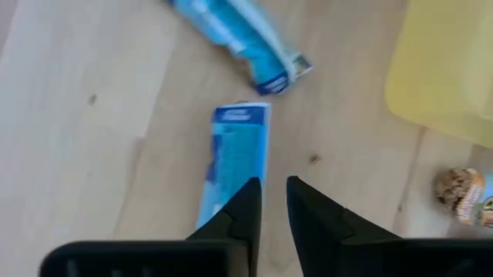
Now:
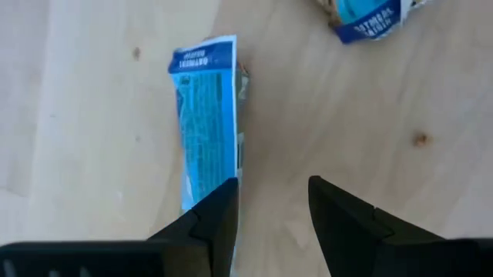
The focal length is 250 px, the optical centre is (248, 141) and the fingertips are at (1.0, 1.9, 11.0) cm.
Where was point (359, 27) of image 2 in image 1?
[267, 86]
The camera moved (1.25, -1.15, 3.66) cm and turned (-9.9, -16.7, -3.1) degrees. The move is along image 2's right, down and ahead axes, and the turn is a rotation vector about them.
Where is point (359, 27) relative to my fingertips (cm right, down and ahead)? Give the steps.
Same point in image 1: (267, 86)
Lens distortion: small
With the camera's turn undone = (267, 86) rotated by (9.9, 16.7, 3.1) degrees = (353, 36)
Disparity in y = 36 - 27 = 9 px, too small to triangulate
Estimated depth: about 10.2 cm
Right of the camera = (x - centre x) * depth / focal length = (359 - 248) * 10.2 / 250 = 4.5 cm
Down from the camera = (y - centre y) * depth / focal length = (27 - 141) * 10.2 / 250 = -4.7 cm
From the fingertips = (right, down, depth) - fingertips = (4.5, -4.7, 10.2) - (1.0, 1.9, 11.0) = (3.5, -6.6, -0.8) cm
Between the fingers? no
